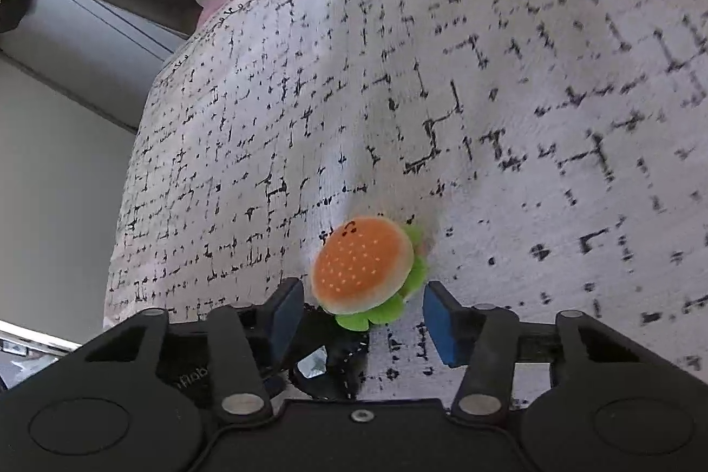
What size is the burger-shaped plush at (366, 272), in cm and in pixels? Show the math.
Actual span ≈ 4.9 cm
Endpoints: (335, 317), (399, 226)
Apparent span = √((399 − 335)² + (317 − 226)²) = 111 px
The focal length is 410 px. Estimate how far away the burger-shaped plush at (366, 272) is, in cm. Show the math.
Depth = focal length × actual span / apparent span = 410 × 4.9 / 111 = 18.1 cm
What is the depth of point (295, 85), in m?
0.333
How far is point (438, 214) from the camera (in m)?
0.192
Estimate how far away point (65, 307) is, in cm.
103.2
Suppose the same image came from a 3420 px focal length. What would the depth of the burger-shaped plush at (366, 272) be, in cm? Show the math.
Depth = focal length × actual span / apparent span = 3420 × 4.9 / 111 = 151.0 cm
